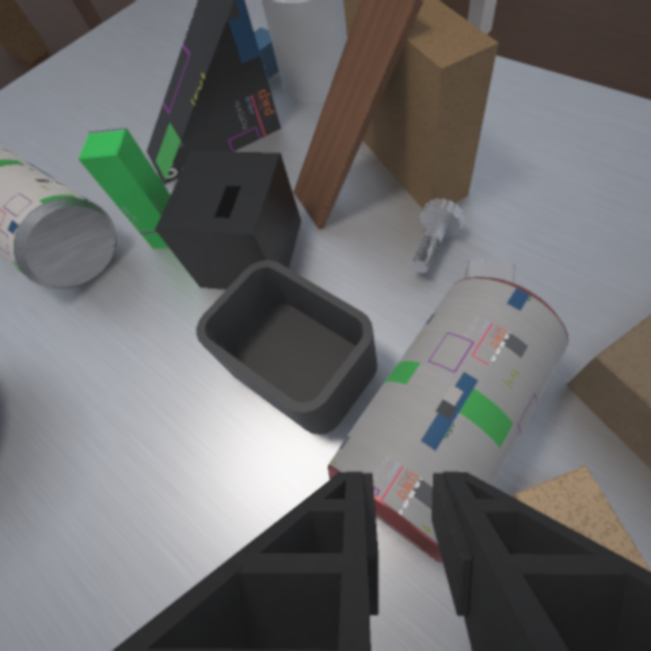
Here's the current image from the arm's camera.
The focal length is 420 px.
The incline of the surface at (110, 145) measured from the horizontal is 1°.
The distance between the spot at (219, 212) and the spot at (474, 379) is 171 millimetres.
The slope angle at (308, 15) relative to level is 90°.
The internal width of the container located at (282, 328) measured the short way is 53 millimetres.
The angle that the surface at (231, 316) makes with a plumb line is 0°.
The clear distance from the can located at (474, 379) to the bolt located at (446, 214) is 33 millimetres.
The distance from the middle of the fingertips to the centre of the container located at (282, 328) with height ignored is 108 millimetres.
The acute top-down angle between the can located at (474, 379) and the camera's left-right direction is 53°.
